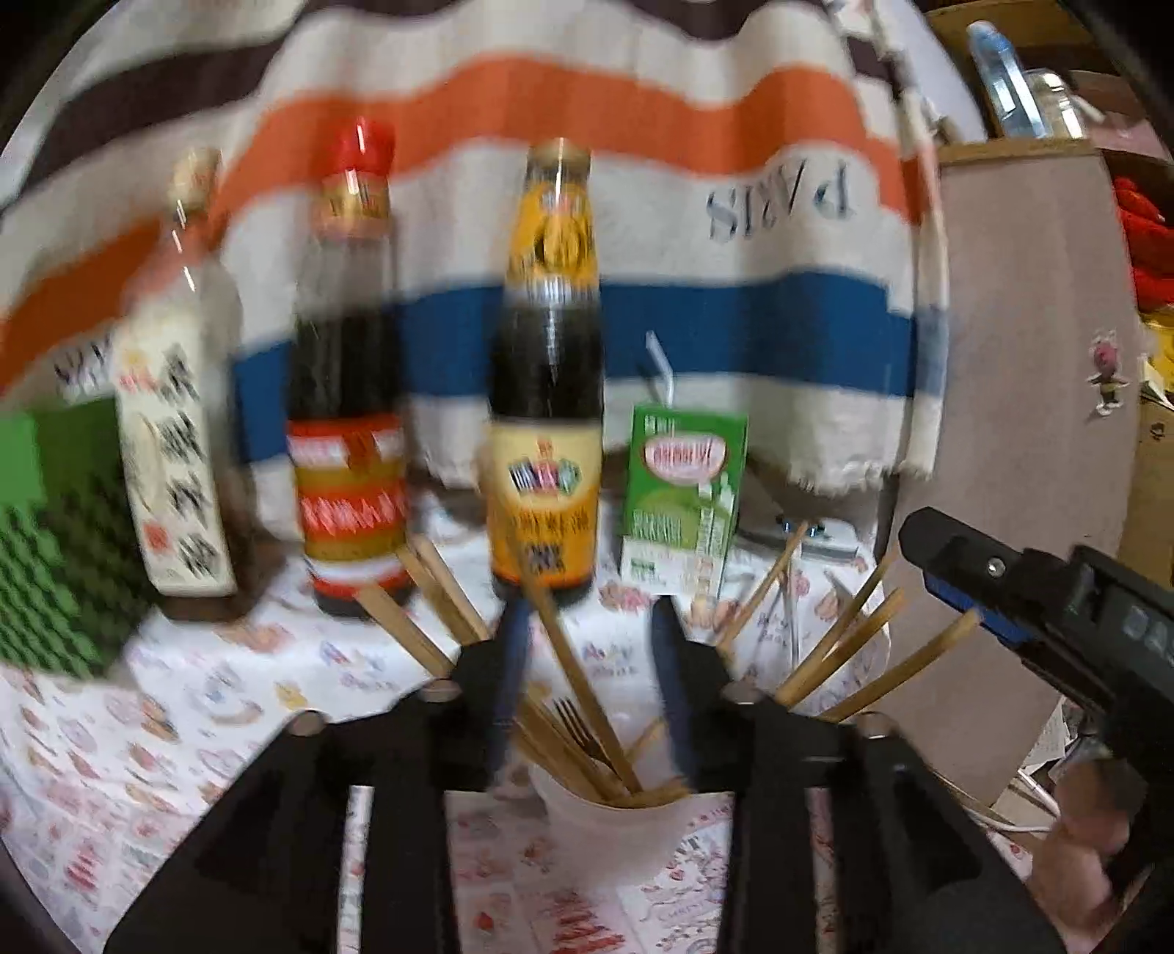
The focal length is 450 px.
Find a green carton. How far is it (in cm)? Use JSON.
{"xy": [687, 461], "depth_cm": 24.5}
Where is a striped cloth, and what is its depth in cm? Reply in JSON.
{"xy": [764, 177], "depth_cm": 21.0}
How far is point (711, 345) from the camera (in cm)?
27.8
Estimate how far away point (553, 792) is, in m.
0.169
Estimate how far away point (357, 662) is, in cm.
18.2
